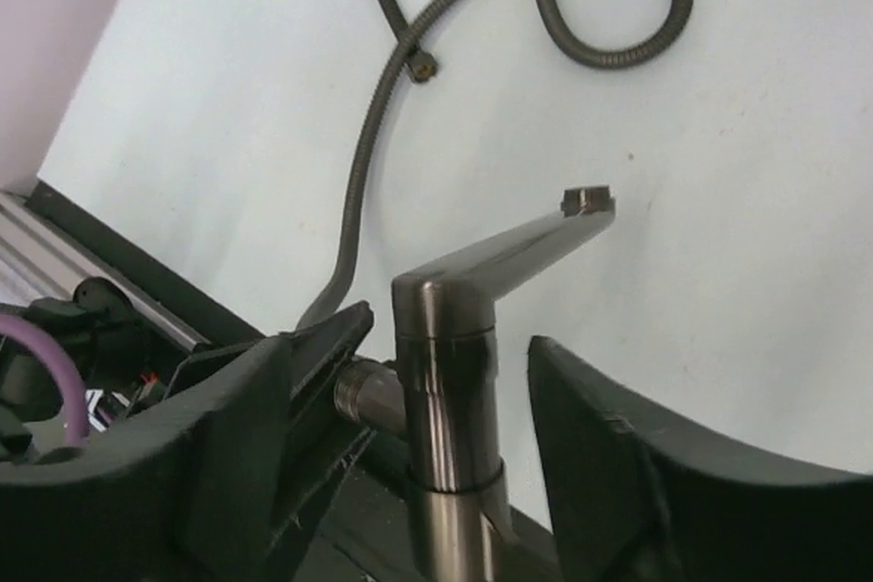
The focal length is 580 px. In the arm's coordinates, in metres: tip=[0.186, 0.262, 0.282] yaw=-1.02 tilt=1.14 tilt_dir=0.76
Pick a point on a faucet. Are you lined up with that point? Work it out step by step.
Faucet: at (435, 401)
Going straight down, the gripper lands at: (580, 382)
Gap right in the image ≈ 0.007 m (measured in the arm's xy plane; from this camera angle, the point appears left of the landing spot)
Gap up in the image ≈ -0.014 m
Image right, in the arm's axes = (cos(yaw), sin(yaw)) = (cos(-1.02), sin(-1.02)) = (0.523, -0.852)
Image up, in the arm's axes = (-sin(yaw), cos(yaw)) = (0.852, 0.523)
Move = gap right × image right + gap up × image up = 0.007 × (0.523, -0.852) + (-0.014) × (0.852, 0.523) = (-0.008, -0.013) m
New position = tip + move = (0.186, 0.262) + (-0.008, -0.013) = (0.178, 0.249) m
Length of the move = √((-0.008)² + (-0.013)²) = 0.015 m
Lined up (within 0.02 m)? 0.015 < 0.02, so yes
